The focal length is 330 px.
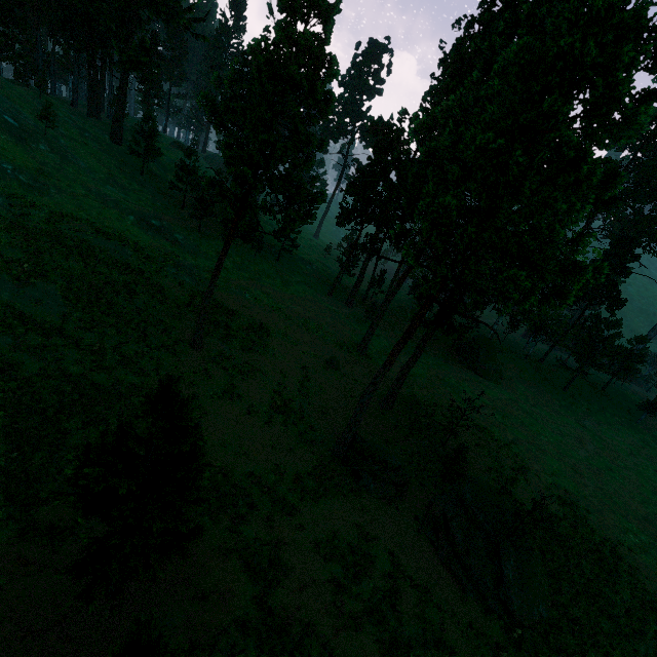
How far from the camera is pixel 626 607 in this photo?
21250 millimetres

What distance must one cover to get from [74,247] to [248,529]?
26.0m

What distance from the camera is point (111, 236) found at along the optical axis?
30.8 meters

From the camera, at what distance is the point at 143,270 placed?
30750 millimetres

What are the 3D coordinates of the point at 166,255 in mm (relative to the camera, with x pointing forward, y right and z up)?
(34125, -16796, 7625)

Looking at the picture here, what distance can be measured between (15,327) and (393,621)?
81.5 feet

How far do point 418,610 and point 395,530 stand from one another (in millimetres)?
4105

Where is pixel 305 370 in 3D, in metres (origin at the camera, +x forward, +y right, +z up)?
(30.92, -2.17, -3.91)

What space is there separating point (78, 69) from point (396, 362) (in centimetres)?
7690

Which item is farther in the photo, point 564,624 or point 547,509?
point 547,509

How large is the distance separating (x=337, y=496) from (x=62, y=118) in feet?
199

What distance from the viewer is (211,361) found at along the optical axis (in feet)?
82.8

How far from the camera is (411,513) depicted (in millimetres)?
21516

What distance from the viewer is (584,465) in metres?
37.2

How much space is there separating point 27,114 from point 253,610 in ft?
184

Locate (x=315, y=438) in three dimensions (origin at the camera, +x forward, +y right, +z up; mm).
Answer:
(23953, -936, -8047)

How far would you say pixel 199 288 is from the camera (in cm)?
3469

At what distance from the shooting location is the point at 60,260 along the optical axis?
24.9 m

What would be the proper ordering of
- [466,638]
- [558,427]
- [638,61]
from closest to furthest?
[638,61], [466,638], [558,427]

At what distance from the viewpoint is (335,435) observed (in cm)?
2559

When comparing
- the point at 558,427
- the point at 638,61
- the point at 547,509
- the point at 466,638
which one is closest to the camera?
the point at 638,61

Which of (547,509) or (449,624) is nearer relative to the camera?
(449,624)

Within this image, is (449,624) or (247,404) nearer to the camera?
(449,624)
